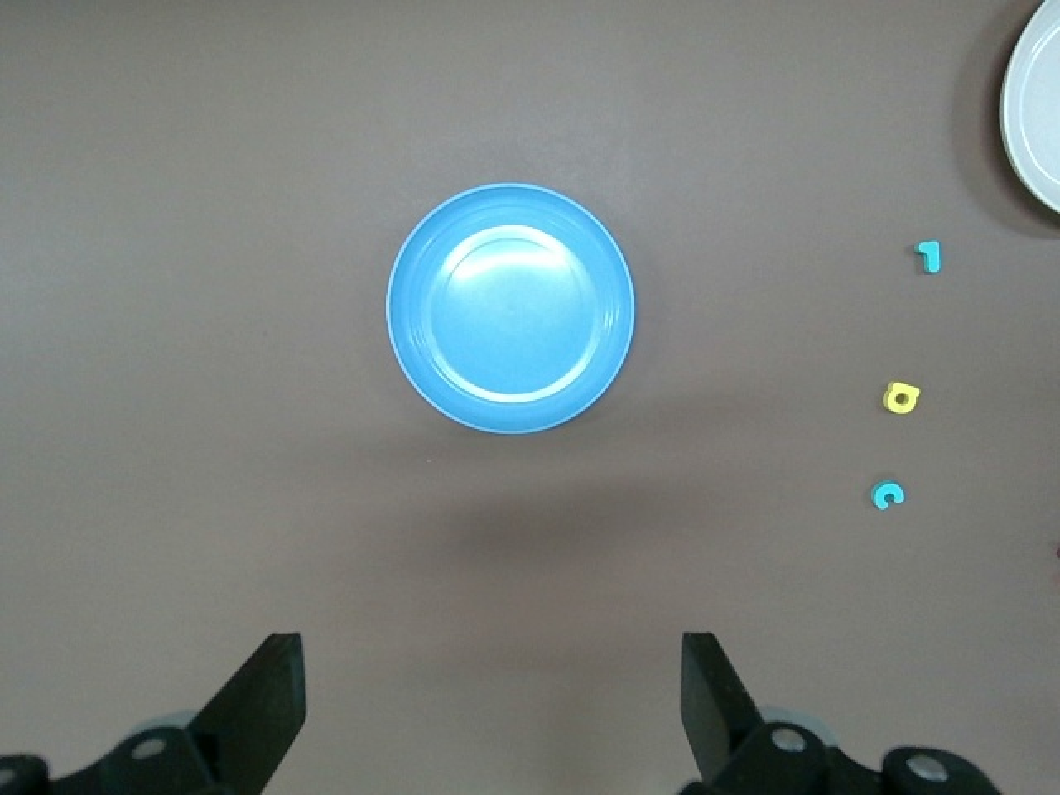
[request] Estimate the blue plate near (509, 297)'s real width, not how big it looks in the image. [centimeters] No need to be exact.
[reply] Roughly 20 cm.
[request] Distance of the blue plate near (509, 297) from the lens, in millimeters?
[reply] Roughly 528 mm.
